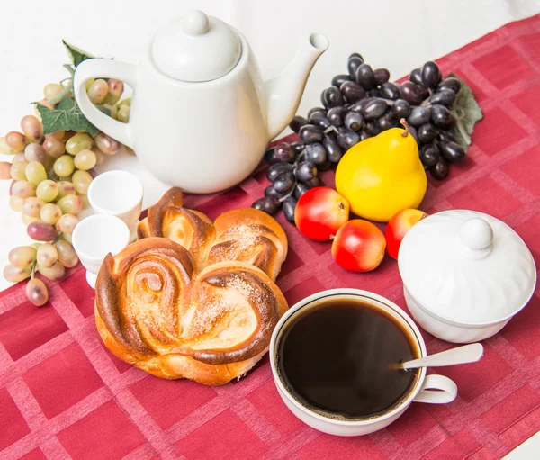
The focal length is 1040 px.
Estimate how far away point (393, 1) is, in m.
1.05
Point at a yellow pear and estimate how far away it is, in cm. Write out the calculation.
Position in the image: (382, 175)
Edge pixels: (351, 210), (414, 139)
Span in pixels = √((414 − 351)² + (210 − 139)²) = 95 px
Physical span ≈ 7.5 cm
Distance = focal length × physical span ÷ span in pixels = 1040 × 7.5 ÷ 95 = 82.1 cm
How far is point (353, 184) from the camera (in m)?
0.83
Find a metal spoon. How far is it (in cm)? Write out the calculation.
Position in the image: (446, 357)
Edge pixels: (394, 367), (482, 350)
Span in pixels = √((482 − 394)² + (367 − 350)²) = 90 px
Physical span ≈ 6.1 cm
Distance = focal length × physical span ÷ span in pixels = 1040 × 6.1 ÷ 90 = 70.5 cm
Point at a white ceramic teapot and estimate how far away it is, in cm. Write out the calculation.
Position in the image: (200, 102)
Edge pixels: (85, 114), (302, 89)
Span in pixels = √((302 − 85)² + (114 − 89)²) = 218 px
Physical span ≈ 17.0 cm
Distance = focal length × physical span ÷ span in pixels = 1040 × 17.0 ÷ 218 = 81.1 cm
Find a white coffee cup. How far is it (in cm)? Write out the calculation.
Position in the image: (371, 422)
Edge pixels: (272, 339), (454, 399)
Span in pixels = √((454 − 272)² + (399 − 339)²) = 192 px
Physical span ≈ 13.1 cm
Distance = focal length × physical span ÷ span in pixels = 1040 × 13.1 ÷ 192 = 71.0 cm
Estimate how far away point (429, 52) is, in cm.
100.5
